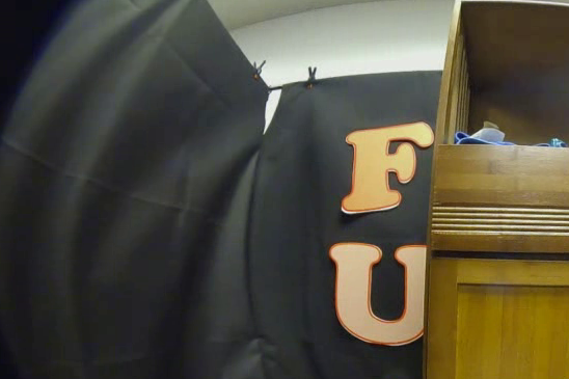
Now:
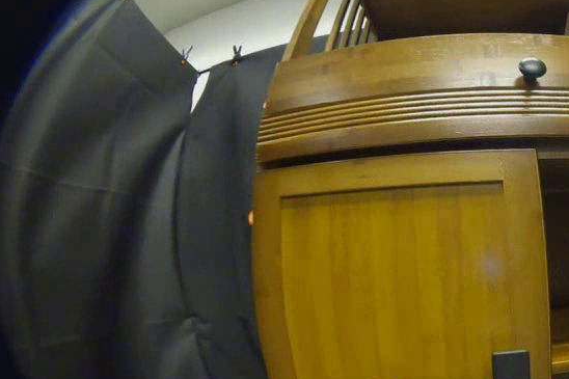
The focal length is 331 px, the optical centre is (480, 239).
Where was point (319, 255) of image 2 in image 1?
[489, 333]
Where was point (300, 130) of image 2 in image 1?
[474, 226]
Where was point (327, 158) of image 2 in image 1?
[500, 254]
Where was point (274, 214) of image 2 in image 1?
[449, 296]
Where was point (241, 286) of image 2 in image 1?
[312, 312]
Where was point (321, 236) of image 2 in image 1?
[493, 318]
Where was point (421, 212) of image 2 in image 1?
out of view
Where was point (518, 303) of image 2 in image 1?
out of view
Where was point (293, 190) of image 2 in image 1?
[469, 279]
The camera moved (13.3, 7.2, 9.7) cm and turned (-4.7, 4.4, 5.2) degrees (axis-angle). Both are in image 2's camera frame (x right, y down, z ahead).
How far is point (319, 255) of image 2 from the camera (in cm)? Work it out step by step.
Same point in image 1: (489, 333)
Lens distortion: too large to triangulate
Depth by eye ≈ 26.5 cm
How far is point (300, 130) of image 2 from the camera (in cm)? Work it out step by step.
Same point in image 1: (474, 226)
Lens distortion: too large to triangulate
Depth by eye ≈ 26.1 cm
